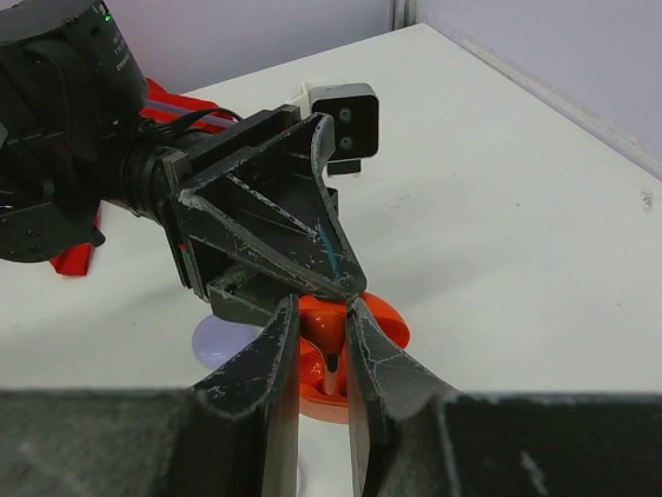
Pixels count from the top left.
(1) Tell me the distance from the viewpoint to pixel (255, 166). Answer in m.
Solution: approx. 0.206 meters
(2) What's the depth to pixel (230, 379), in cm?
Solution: approx. 8.2 centimeters
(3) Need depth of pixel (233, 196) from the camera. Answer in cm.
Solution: approx. 19.6 centimeters
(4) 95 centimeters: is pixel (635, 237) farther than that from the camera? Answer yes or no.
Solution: no
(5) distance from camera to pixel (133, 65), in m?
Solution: approx. 0.231 meters
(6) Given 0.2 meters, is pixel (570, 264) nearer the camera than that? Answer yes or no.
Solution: no
